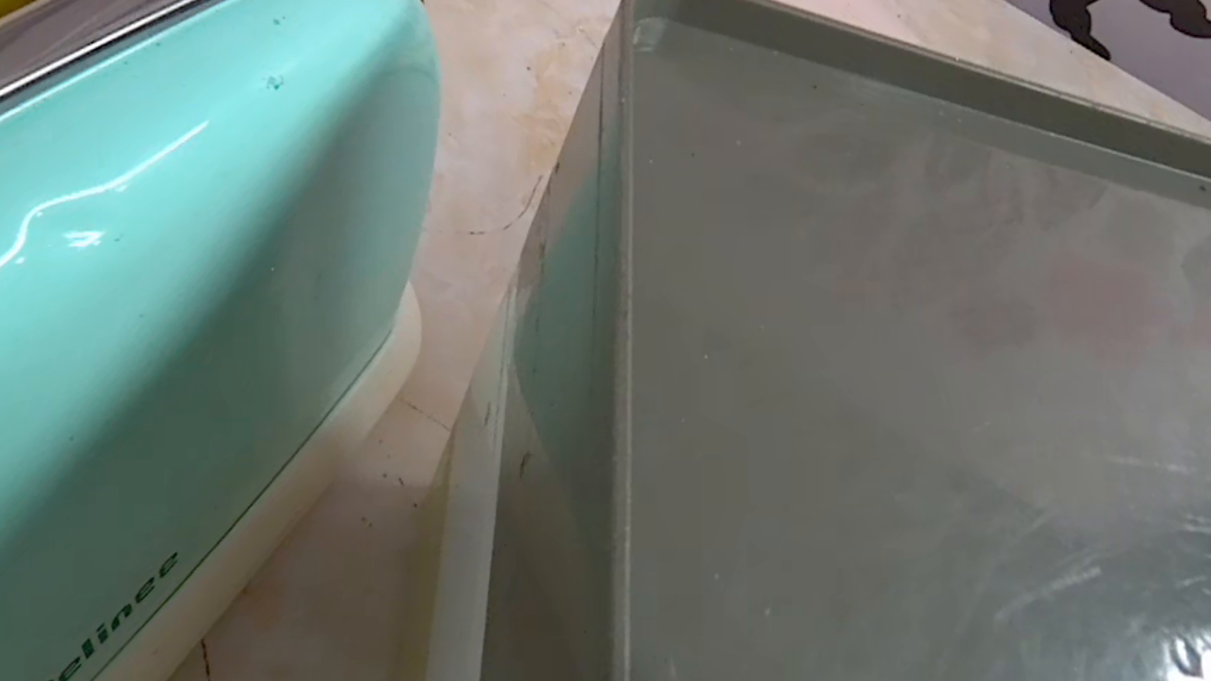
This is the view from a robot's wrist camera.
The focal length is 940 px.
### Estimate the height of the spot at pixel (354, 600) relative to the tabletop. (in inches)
0.0 inches

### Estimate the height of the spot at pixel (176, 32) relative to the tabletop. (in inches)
7.3 inches

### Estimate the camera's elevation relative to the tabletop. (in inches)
11.9 inches

